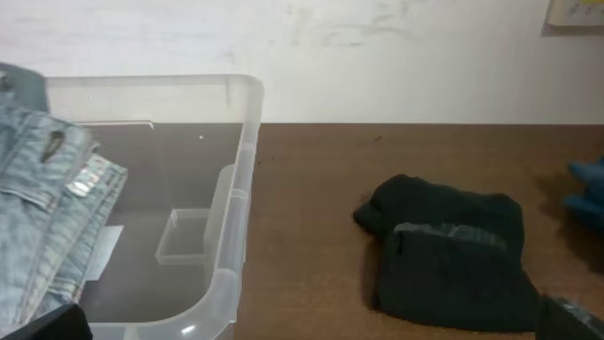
Tell me how far into the scene the point at (508, 230) sits, measured from the camera. Answer: Roughly 36.5 centimetres.
Find the distance between the point at (481, 50) and the camera. Answer: Roughly 59.2 centimetres.
Which is nearest the camera out of the point at (496, 234) and the point at (348, 49)? Answer: The point at (496, 234).
